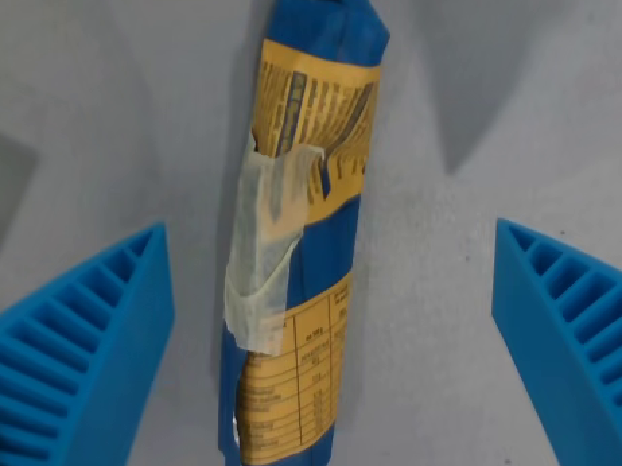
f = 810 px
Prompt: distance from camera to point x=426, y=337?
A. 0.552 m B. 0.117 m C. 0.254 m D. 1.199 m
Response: C

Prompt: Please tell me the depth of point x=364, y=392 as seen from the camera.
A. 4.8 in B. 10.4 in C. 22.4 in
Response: B

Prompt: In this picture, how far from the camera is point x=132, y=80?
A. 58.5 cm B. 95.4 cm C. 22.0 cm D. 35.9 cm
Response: C

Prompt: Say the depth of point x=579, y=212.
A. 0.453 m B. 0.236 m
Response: B

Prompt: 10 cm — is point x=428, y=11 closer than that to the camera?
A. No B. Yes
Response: A

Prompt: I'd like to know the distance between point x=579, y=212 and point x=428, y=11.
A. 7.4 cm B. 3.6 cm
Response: A

